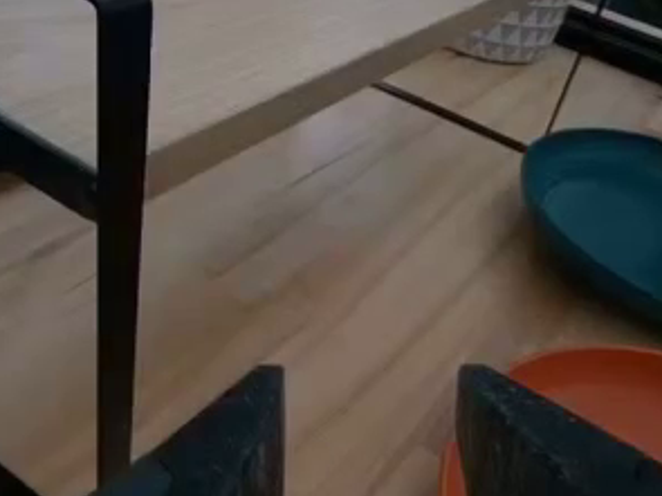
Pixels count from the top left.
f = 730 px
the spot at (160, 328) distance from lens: 30.5 cm.
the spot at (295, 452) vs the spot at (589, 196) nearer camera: The spot at (295, 452).
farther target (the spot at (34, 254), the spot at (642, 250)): The spot at (642, 250).
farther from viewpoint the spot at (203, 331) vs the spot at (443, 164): The spot at (443, 164).
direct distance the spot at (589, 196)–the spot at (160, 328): 28.1 cm.
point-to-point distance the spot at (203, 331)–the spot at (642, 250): 26.0 cm.
